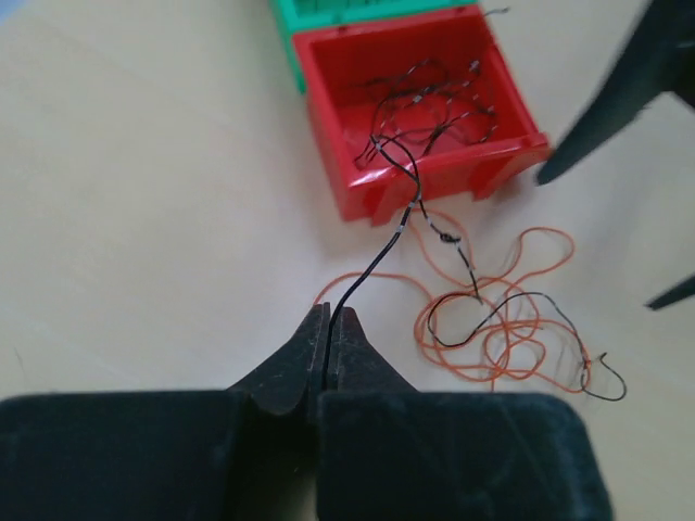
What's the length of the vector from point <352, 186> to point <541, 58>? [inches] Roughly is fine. 11 inches
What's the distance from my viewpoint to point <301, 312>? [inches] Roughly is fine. 12 inches
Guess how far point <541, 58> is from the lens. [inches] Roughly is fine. 16 inches
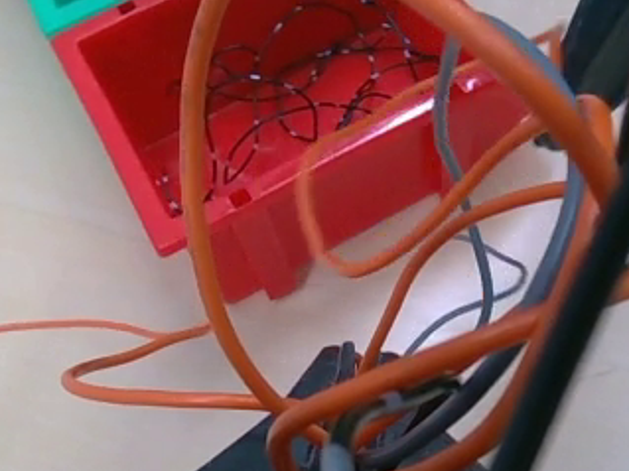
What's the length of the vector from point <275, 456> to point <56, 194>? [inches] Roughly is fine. 13 inches
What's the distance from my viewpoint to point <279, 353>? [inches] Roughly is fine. 13 inches
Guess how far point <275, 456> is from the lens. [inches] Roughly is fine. 3 inches
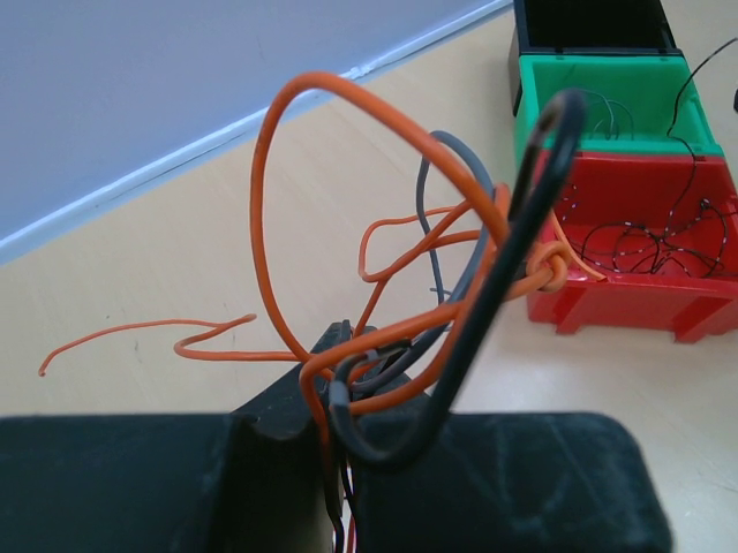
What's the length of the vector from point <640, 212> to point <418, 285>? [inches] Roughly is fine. 8 inches
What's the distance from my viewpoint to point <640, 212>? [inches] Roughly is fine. 15 inches
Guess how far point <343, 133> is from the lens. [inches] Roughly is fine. 19 inches
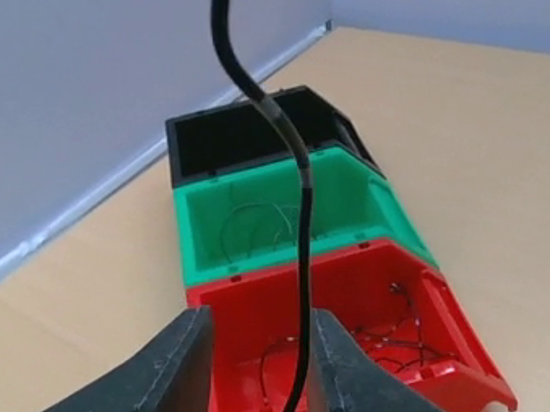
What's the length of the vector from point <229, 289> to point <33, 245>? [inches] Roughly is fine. 12 inches
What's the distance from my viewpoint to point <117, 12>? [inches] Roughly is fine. 26 inches
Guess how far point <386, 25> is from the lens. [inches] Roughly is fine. 35 inches
